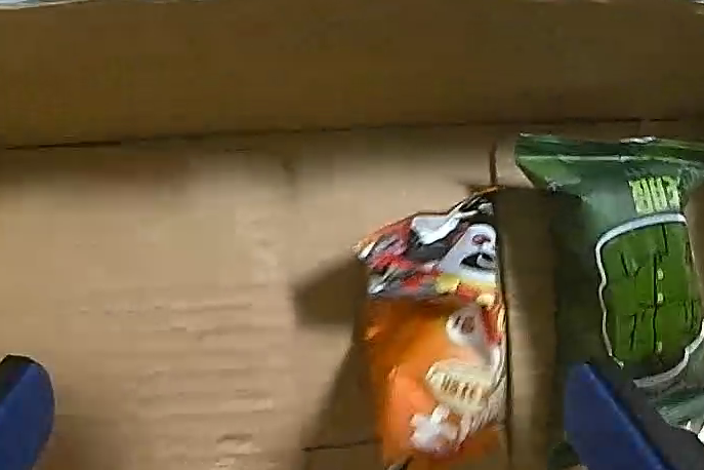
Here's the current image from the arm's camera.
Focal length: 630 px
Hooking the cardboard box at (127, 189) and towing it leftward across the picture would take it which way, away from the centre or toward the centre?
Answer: Away from the centre
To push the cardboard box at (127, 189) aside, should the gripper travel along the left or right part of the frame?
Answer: Left
